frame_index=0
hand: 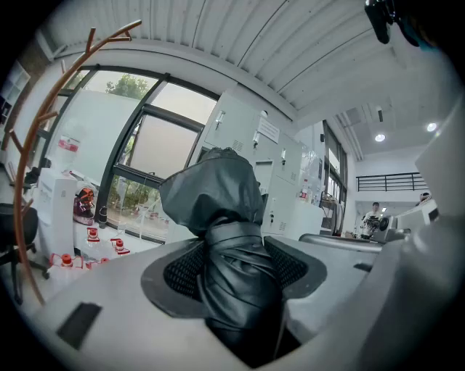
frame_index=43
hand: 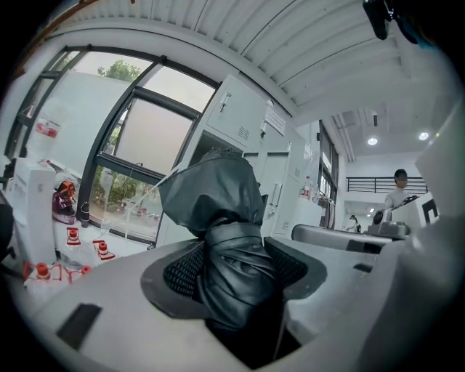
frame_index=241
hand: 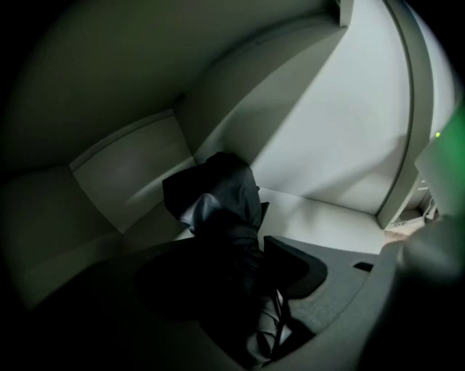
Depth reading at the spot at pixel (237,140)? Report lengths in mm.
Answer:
167
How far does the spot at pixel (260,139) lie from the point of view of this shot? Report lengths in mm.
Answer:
140
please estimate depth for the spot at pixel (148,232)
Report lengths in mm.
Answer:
183
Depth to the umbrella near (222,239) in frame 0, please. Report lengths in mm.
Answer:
76
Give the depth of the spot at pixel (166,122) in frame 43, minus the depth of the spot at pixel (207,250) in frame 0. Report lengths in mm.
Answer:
951
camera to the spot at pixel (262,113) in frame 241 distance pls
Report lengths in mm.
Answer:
116
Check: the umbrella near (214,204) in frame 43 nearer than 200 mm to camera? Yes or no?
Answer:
Yes.
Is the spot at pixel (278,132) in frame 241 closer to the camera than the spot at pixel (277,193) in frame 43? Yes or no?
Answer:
Yes.
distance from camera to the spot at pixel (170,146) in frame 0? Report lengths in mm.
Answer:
1227
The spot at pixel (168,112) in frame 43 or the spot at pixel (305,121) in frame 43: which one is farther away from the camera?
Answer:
spot at pixel (305,121) in frame 43
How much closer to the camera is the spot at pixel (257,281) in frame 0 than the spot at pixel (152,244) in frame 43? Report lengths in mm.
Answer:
854
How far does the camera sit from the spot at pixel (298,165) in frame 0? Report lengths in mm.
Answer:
957
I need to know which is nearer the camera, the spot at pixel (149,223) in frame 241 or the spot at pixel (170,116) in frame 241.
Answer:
spot at pixel (149,223) in frame 241
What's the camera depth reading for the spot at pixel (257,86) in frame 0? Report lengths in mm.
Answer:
1241
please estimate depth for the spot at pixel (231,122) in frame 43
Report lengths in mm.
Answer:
546
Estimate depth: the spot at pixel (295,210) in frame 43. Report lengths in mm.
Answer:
855
